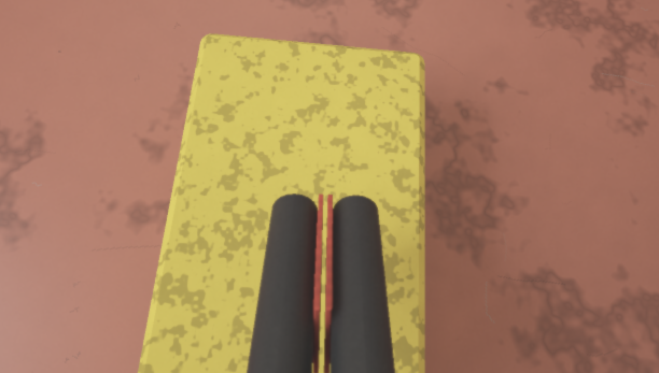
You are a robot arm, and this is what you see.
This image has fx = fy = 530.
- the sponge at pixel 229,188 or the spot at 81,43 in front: The sponge at pixel 229,188
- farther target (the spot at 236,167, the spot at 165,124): The spot at 165,124
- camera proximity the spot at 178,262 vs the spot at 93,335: The spot at 178,262
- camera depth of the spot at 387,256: 13.7 cm
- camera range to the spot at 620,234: 18.0 cm
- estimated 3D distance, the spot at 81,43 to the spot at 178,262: 10.6 cm
